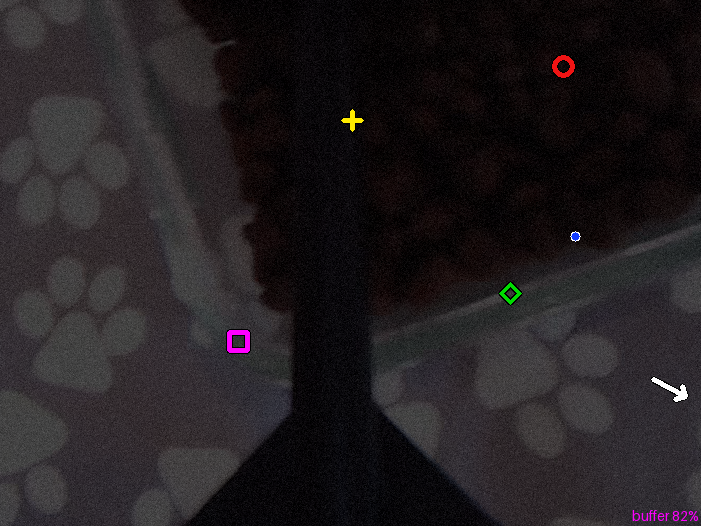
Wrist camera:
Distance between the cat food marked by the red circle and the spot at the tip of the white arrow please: 7.9 centimetres
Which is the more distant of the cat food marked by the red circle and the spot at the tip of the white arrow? the spot at the tip of the white arrow
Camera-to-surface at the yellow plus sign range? 12.8 centimetres
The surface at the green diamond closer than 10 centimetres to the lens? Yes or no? no
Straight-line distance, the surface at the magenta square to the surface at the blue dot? 9.1 centimetres
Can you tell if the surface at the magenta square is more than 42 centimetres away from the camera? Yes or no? no
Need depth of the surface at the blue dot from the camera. 15.7 centimetres
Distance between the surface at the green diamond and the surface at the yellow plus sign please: 5.5 centimetres
